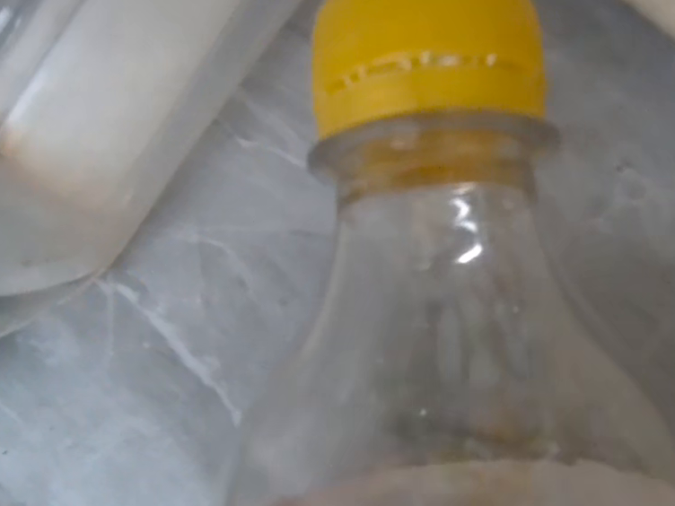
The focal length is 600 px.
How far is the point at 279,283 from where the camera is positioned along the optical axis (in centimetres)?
11.9

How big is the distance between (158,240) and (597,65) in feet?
0.29

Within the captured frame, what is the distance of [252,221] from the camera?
12.1cm

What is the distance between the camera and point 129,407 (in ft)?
0.41

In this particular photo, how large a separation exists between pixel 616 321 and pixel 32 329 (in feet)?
0.38

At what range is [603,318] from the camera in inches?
3.92

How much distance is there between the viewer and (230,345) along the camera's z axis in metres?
0.12

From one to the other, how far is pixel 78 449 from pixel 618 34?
0.13 meters

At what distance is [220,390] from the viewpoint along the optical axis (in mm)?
121

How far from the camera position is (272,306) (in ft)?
0.39

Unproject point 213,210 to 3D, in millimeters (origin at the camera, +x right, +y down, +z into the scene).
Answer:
(-23, -7, 124)

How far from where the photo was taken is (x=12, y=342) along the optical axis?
13.5cm

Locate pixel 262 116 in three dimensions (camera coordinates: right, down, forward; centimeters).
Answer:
(-1.3, -2.3, 12.2)

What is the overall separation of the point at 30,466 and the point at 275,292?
63mm

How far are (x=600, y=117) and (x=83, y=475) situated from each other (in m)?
0.12

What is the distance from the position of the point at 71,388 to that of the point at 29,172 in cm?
5.6

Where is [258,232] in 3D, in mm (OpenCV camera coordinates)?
(-14, -3, 121)

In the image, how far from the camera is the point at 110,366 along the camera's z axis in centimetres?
12.8
